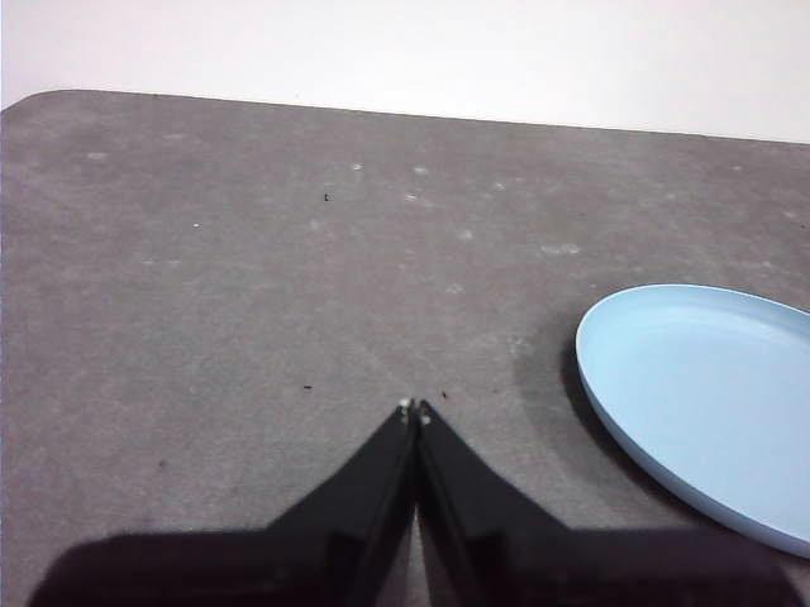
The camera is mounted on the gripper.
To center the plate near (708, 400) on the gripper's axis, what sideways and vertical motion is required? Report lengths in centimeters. It's 16.4 cm right and 9.2 cm down.
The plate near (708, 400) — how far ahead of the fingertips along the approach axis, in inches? Around 6.7 in forward.
